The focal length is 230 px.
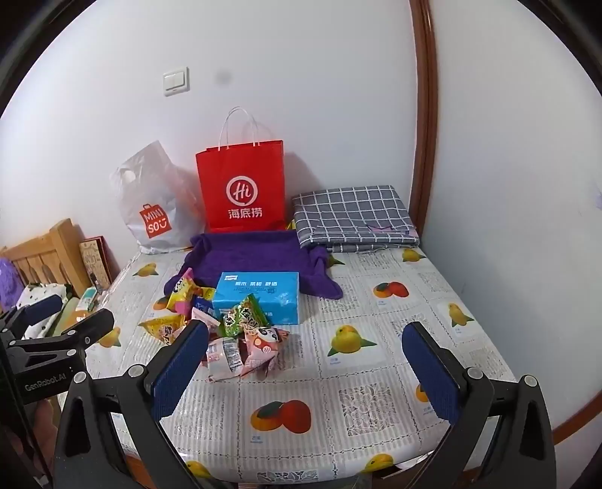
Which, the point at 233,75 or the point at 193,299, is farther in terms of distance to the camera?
the point at 233,75

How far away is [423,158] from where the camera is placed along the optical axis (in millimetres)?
654

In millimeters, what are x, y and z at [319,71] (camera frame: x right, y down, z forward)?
(39, -539, 521)

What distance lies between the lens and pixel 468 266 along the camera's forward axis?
55.8 centimetres

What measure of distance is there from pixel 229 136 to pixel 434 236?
74.3 cm

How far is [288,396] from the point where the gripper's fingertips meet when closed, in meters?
0.23

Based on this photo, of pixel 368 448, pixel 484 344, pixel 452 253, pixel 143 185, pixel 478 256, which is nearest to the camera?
pixel 368 448

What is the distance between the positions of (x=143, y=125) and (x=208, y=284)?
0.58 meters

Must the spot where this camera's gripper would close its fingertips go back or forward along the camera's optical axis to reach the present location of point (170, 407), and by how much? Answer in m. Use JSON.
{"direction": "back", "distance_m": 0.066}

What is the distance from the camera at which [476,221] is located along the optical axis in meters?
0.51

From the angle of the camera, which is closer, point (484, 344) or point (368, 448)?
point (368, 448)

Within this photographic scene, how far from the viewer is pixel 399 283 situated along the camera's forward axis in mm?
497

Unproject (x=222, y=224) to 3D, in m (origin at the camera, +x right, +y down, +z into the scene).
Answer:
(-0.236, -0.089, 0.628)

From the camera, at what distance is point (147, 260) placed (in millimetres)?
577

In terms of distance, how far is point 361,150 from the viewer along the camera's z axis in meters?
0.66

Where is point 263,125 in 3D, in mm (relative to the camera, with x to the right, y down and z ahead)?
(-122, -381, 592)

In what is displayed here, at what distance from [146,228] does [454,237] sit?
92.6cm

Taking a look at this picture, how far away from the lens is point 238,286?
16.08 inches

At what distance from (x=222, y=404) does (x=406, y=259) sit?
532mm

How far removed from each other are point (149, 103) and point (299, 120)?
0.50 metres

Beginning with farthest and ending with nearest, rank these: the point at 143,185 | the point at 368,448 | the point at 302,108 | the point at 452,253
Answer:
1. the point at 452,253
2. the point at 302,108
3. the point at 143,185
4. the point at 368,448

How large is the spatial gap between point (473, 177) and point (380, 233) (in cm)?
32.0

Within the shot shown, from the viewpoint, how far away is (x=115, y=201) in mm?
636

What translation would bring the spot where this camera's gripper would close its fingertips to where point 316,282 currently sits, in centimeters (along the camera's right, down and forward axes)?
(2.0, 1.6, 33.7)

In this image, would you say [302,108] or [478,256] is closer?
[478,256]

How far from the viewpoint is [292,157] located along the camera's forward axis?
65.6cm

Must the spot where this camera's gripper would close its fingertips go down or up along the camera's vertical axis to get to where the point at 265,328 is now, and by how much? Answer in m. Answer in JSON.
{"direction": "down", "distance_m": 0.074}
